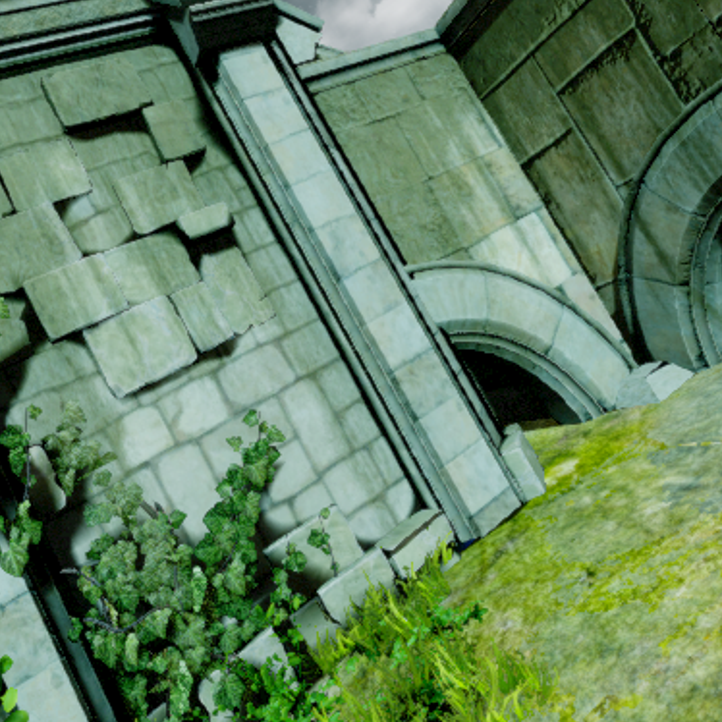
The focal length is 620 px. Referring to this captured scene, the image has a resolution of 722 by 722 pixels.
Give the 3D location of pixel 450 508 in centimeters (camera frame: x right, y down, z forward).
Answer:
(74, 119, 555)

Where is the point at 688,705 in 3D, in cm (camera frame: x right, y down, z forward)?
(139, 143, 300)

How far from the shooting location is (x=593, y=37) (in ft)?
18.8

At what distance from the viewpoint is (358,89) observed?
6.57 metres

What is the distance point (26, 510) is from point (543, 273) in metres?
5.58

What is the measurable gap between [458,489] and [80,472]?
9.86 feet

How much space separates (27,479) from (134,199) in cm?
232

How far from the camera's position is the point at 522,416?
27.3 feet

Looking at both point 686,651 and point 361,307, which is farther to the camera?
point 361,307

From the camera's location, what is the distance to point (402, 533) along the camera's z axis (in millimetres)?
5380

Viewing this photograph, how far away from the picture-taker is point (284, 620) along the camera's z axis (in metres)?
4.90

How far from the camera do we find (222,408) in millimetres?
5170

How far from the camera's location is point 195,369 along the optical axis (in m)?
5.13

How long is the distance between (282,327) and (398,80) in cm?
345

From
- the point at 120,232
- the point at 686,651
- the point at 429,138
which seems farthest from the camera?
the point at 429,138

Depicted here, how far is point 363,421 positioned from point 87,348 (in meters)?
2.41

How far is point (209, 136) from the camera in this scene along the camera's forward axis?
18.0 feet

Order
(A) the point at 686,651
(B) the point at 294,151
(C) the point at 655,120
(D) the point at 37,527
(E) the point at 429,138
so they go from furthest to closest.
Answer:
(E) the point at 429,138 > (C) the point at 655,120 > (B) the point at 294,151 > (D) the point at 37,527 > (A) the point at 686,651

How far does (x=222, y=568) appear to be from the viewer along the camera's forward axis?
15.9 feet

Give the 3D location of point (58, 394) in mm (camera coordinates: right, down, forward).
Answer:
(-2311, 228, 4688)

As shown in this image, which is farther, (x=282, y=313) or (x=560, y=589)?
(x=282, y=313)

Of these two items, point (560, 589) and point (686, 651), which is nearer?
point (686, 651)

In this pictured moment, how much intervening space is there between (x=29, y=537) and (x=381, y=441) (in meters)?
2.83
